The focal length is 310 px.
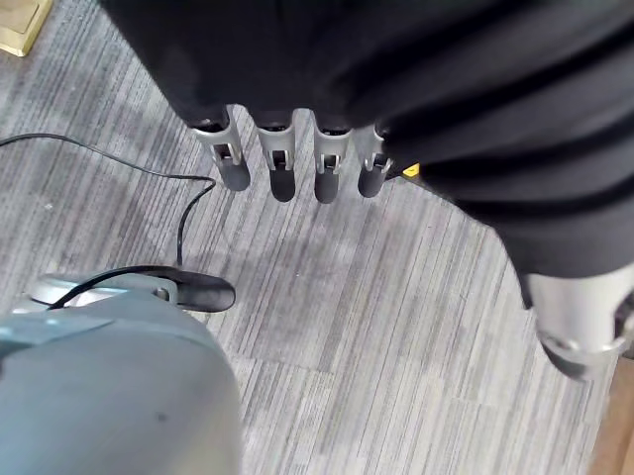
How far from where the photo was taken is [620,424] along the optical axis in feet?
3.249

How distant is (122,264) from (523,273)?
605 mm

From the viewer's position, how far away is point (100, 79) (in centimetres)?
51.2

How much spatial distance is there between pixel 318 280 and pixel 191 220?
0.904ft

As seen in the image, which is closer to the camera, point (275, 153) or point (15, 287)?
point (275, 153)

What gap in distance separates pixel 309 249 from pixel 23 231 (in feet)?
1.571

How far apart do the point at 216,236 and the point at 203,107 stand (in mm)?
524

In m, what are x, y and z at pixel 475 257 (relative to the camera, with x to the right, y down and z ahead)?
(0.385, 0.006, 0.790)

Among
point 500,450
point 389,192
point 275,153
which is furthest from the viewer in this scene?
point 500,450

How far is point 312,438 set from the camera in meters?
0.686

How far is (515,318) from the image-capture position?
852 millimetres

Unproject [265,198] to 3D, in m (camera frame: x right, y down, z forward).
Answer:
(-0.114, -0.113, 0.616)

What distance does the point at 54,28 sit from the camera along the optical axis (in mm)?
490

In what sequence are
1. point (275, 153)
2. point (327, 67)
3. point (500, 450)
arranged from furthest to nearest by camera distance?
1. point (500, 450)
2. point (275, 153)
3. point (327, 67)

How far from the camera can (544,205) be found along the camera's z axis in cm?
6.7

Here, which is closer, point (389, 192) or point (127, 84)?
point (127, 84)

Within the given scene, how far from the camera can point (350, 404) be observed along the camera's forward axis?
71.0 cm

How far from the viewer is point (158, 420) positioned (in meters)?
0.147

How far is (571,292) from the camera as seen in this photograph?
0.095 meters

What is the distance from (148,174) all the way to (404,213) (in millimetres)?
523

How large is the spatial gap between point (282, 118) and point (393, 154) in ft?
0.216

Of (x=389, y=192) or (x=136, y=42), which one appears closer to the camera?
(x=136, y=42)

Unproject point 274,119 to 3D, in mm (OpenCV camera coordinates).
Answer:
(-20, -55, 126)
